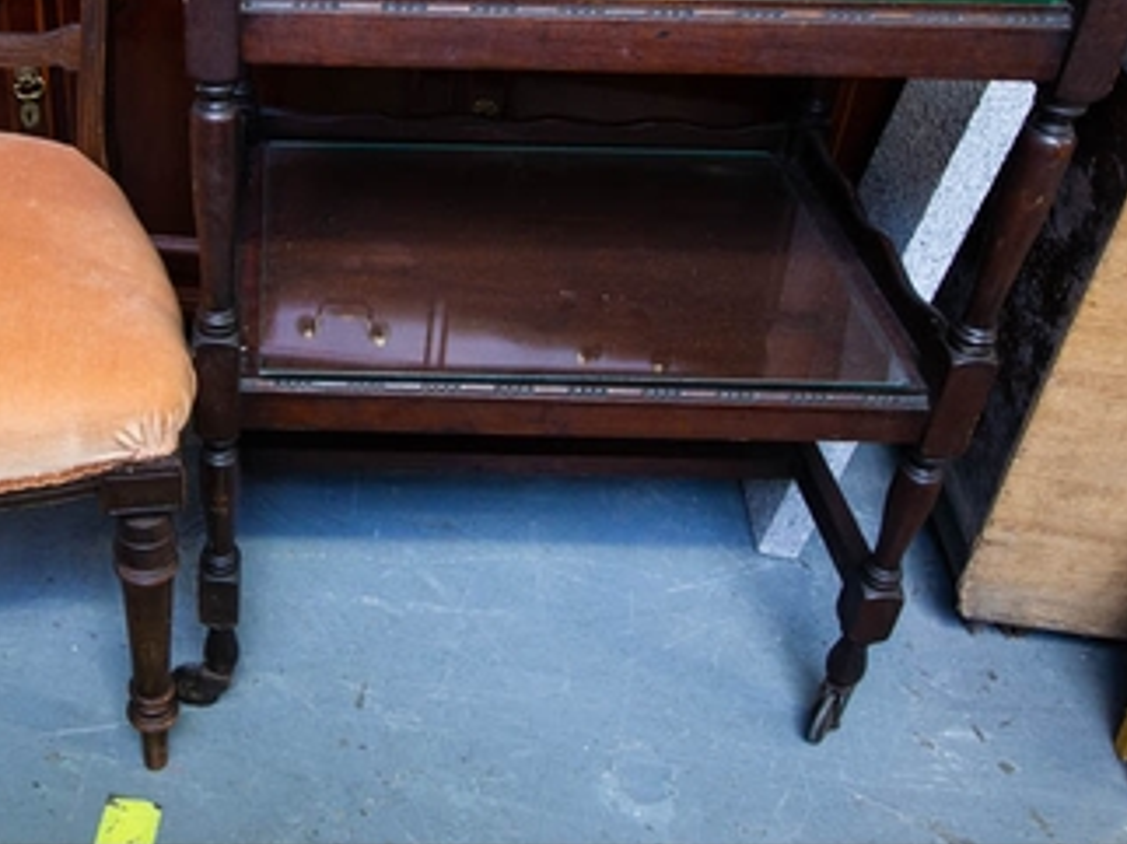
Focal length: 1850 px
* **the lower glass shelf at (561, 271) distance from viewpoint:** 1596 mm
